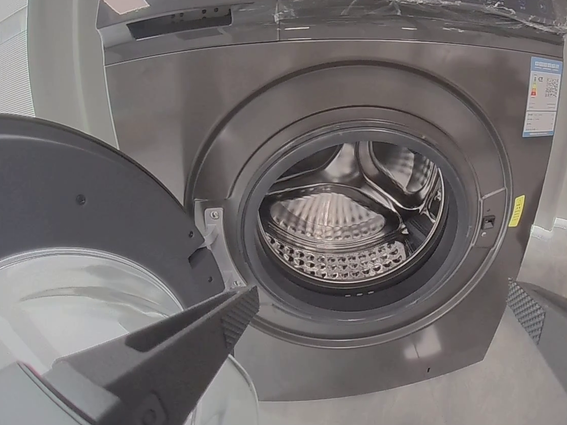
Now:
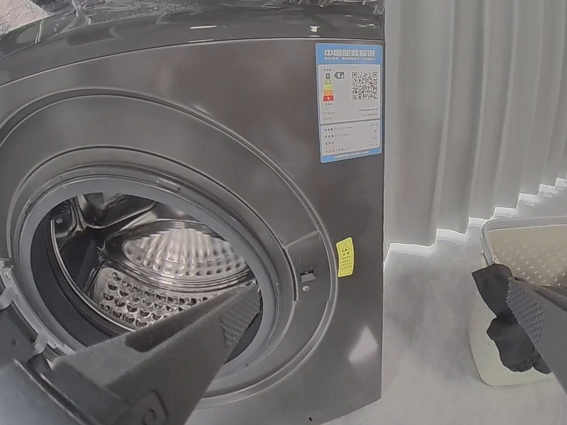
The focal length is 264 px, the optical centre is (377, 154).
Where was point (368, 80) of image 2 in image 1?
[553, 84]
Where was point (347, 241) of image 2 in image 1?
[522, 198]
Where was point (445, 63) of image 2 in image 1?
hidden
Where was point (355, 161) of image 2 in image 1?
[539, 138]
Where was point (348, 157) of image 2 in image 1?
[536, 135]
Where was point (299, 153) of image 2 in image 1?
[512, 128]
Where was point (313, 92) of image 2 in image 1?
[526, 88]
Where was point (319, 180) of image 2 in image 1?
[518, 149]
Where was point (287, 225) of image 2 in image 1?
[490, 180]
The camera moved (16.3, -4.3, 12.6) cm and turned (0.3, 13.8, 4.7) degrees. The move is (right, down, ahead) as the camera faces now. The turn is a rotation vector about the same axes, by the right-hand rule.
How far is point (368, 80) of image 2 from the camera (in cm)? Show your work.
Match in image 1: (553, 84)
Lens distortion: too large to triangulate
Depth ≈ 24.4 cm
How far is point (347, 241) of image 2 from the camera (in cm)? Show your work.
Match in image 1: (522, 198)
Lens distortion: too large to triangulate
Depth ≈ 28.6 cm
